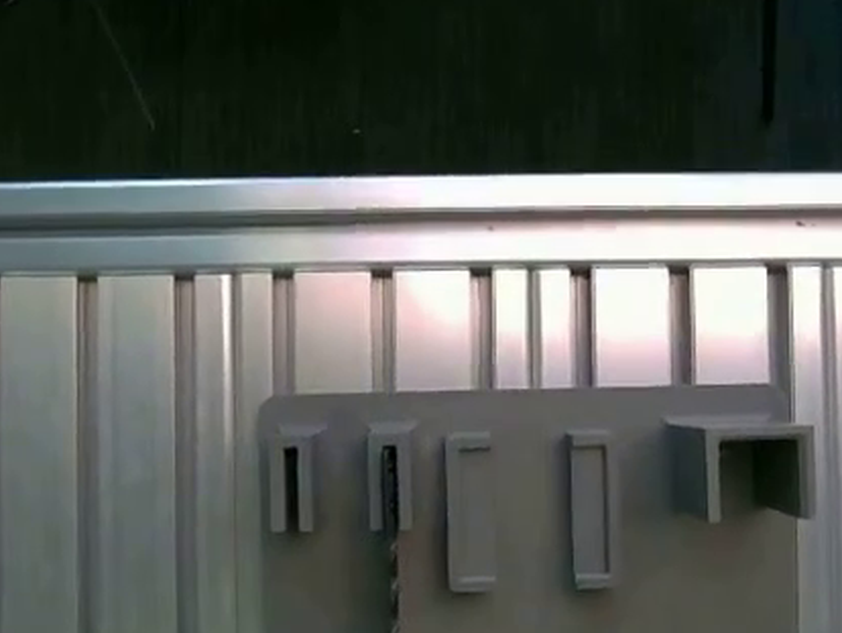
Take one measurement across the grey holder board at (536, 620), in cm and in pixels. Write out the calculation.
Real size ≈ 20.8 cm
Opposite edges: (267, 627), (796, 615)
Size in pixels = √((796 − 267)² + (627 − 615)²) = 529 px
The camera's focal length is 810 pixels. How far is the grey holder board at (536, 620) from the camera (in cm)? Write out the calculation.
Distance from the camera = focal length × real size ÷ size in pixels = 810 × 20.8 ÷ 529 = 31.8 cm
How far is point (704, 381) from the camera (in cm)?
32.3
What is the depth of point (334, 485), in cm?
31.6
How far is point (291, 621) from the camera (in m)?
0.316
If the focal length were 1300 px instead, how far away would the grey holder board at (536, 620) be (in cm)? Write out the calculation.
Distance from the camera = focal length × real size ÷ size in pixels = 1300 × 20.8 ÷ 529 = 51.1 cm
